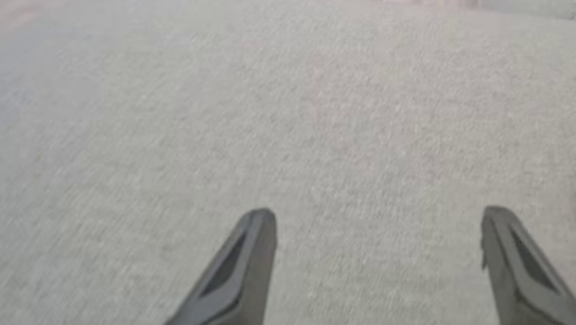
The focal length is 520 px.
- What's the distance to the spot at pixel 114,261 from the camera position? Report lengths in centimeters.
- 19.0 centimeters
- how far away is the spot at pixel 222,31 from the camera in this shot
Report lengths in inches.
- 13.7 inches
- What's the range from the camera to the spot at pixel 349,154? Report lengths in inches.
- 8.9 inches
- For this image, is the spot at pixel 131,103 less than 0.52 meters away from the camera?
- yep
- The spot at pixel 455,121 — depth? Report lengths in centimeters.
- 24.3 centimeters
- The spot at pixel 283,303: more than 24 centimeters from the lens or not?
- nope
